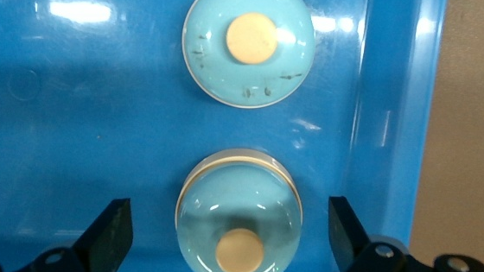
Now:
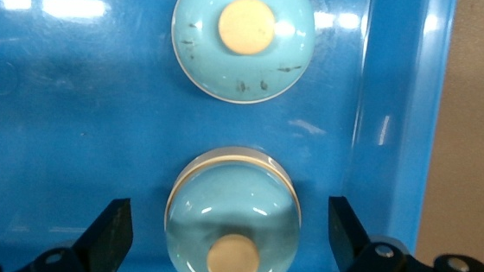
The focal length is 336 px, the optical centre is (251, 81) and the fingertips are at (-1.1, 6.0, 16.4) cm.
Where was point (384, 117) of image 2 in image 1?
[379, 121]
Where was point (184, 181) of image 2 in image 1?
[193, 181]
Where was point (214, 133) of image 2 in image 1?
[222, 135]
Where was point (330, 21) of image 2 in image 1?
[329, 30]
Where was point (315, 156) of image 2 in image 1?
[316, 157]
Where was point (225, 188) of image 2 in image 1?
[231, 187]
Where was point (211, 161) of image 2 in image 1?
[218, 161]
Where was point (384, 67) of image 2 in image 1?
[379, 74]
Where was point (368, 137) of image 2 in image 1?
[365, 140]
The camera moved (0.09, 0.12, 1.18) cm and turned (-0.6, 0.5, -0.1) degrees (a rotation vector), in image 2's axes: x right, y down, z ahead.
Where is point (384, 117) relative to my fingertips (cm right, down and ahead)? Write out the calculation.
Same point in image 1: (379, 121)
Lens distortion: small
With the camera's turn undone = (379, 121) rotated by (0.6, -0.5, 0.1) degrees = (375, 118)
Shift in x = 375 - 384 = -9 px, too small to triangulate
Depth ≈ 15.0 cm
Right of the camera = (x - centre x) * depth / focal length = (384 - 251) * 15.0 / 336 = 5.9 cm
Down from the camera = (y - centre y) * depth / focal length = (117 - 81) * 15.0 / 336 = 1.6 cm
From the fingertips = (right, down, depth) - fingertips = (5.9, 1.6, 15.0) - (-1.1, 6.0, 16.4) = (7.0, -4.4, -1.4) cm
Would closing now pinch that exact spot? no
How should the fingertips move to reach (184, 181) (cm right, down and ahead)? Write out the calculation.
Same point in image 1: (193, 181)
Lens distortion: small
With the camera's turn undone = (193, 181) rotated by (0.6, -0.5, 0.1) degrees = (190, 177)
Shift in x = 190 - 184 = 6 px, too small to triangulate
Depth ≈ 14.9 cm
Right of the camera = (x - centre x) * depth / focal length = (184 - 251) * 14.9 / 336 = -3.0 cm
Down from the camera = (y - centre y) * depth / focal length = (181 - 81) * 14.9 / 336 = 4.4 cm
From the fingertips = (right, down, depth) - fingertips = (-3.0, 4.4, 14.9) - (-1.1, 6.0, 16.4) = (-1.9, -1.6, -1.5) cm
Would closing now pinch that exact spot? maybe
